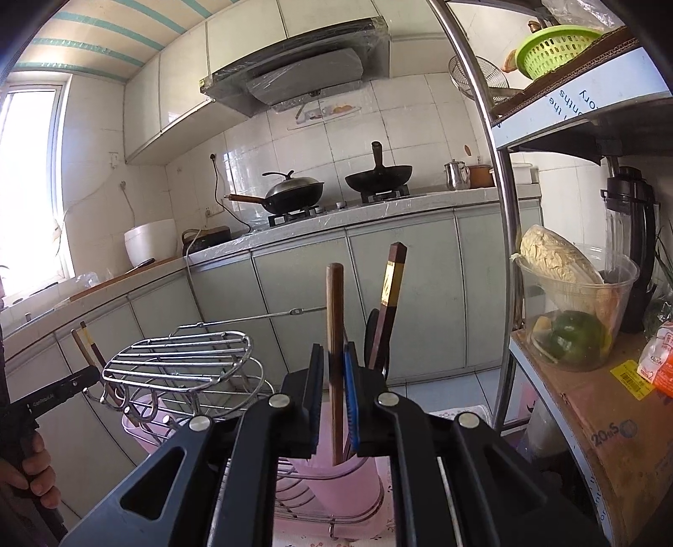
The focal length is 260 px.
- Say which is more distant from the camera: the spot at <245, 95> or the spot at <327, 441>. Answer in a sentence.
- Of the spot at <245, 95> and the spot at <327, 441>, the one sitting further away is the spot at <245, 95>.
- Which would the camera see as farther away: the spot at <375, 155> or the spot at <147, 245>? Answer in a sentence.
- From the camera's viewpoint, the farther of the spot at <375, 155> and the spot at <147, 245> is the spot at <147, 245>.
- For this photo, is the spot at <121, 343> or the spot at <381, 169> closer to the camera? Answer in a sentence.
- Of the spot at <121, 343> and the spot at <381, 169>, the one in front from the camera's view is the spot at <121, 343>.
